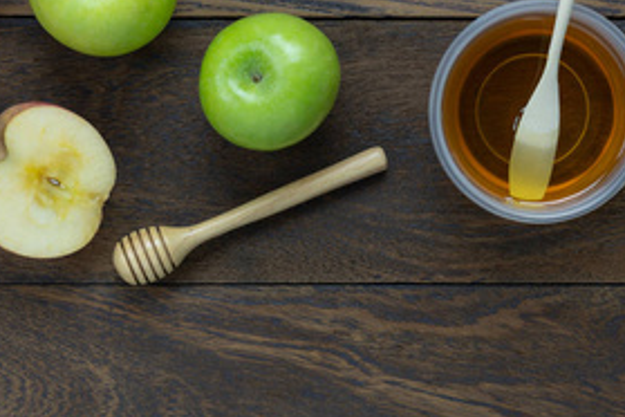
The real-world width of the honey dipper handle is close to 11 mm.
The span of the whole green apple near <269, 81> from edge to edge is 73 mm.
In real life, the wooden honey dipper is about 151 mm long.
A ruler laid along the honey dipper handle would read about 107 mm.
